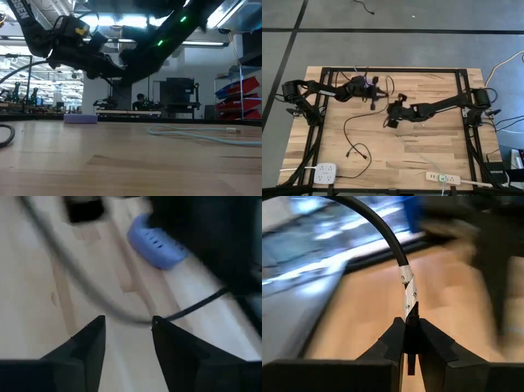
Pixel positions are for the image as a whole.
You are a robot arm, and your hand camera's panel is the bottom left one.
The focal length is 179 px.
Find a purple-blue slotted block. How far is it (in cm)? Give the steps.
Pixel: (155, 245)
Edges: (131, 223), (176, 264)
Apparent span = sqrt((176 - 131)**2 + (264 - 223)**2) = 61 px
Real span ~ 10.2 cm
Distance from the camera = focal length * real span / apparent span = 179 * 10.2 / 61 = 29.9 cm
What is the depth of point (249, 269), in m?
0.106
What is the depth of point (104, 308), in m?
0.232
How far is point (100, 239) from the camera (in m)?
0.290
